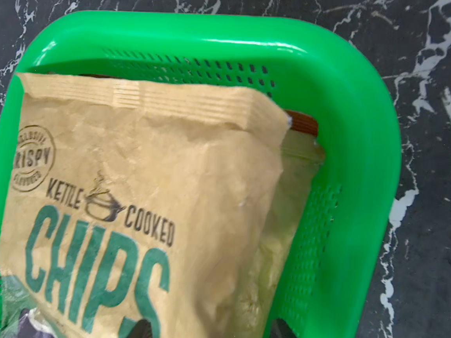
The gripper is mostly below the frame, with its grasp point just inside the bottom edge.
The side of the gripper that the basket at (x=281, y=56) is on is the right.
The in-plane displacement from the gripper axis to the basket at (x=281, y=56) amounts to 3.5 cm right and 8.1 cm up.
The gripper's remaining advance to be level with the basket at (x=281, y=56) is 8.8 cm.
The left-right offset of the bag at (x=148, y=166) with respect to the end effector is 3.6 cm left.
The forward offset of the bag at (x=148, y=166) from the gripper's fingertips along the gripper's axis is 7.2 cm.
